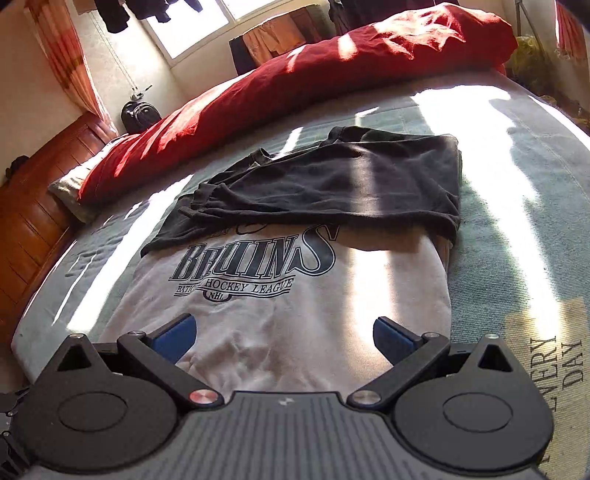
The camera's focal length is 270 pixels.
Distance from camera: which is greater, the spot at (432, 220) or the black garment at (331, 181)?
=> The black garment at (331, 181)
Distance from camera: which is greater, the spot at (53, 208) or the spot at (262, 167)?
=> The spot at (53, 208)
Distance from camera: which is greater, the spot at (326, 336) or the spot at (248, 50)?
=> The spot at (248, 50)
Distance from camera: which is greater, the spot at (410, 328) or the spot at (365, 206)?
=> The spot at (365, 206)
